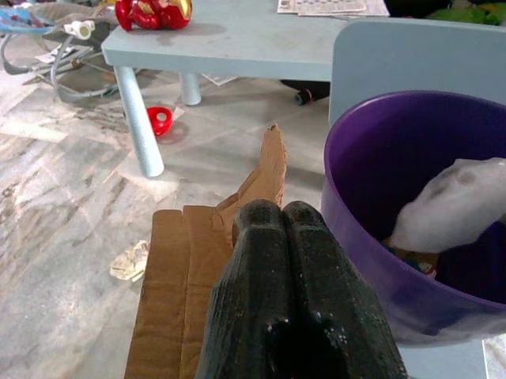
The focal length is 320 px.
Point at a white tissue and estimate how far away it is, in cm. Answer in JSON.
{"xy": [462, 200], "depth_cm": 32.8}
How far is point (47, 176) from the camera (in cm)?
114.0
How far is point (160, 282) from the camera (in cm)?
12.9
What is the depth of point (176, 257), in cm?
13.7
